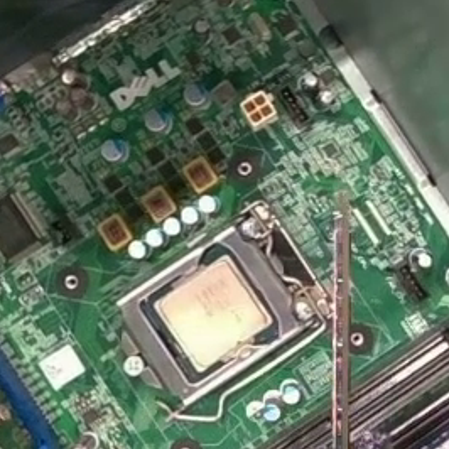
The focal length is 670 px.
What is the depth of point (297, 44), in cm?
24.9
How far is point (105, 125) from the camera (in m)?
0.247
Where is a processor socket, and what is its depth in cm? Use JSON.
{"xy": [220, 311], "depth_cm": 24.0}
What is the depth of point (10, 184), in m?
0.244
